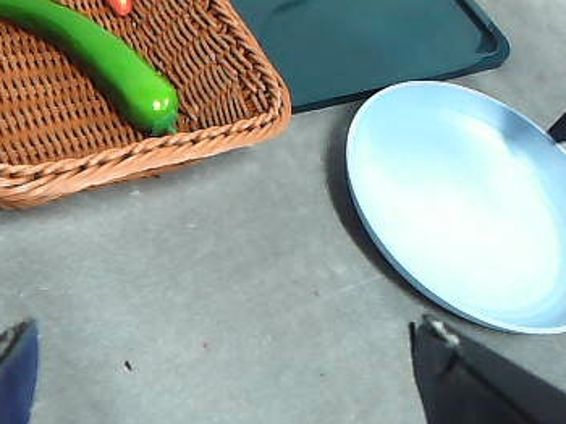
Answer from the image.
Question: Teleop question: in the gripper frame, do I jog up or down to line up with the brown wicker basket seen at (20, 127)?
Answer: down

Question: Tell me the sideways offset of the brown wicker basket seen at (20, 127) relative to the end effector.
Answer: 0.116 m to the left

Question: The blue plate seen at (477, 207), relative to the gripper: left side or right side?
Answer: right

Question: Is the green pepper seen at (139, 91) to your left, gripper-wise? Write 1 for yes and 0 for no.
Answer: 1

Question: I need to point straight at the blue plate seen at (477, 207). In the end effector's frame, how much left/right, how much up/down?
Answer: 0.173 m to the right, then 0.117 m down

